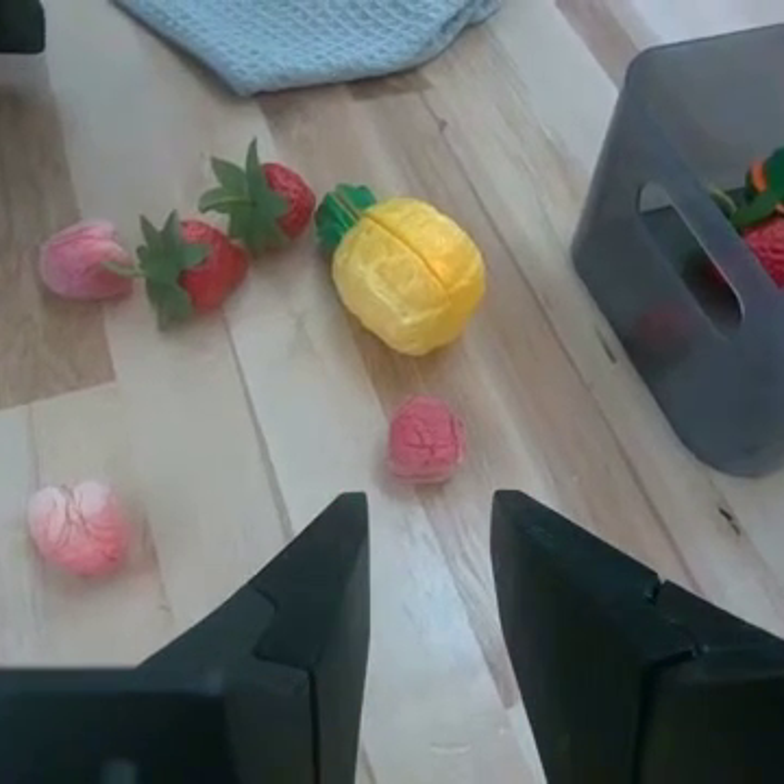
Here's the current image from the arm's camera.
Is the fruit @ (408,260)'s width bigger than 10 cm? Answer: no
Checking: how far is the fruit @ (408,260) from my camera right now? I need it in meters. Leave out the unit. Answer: 0.236
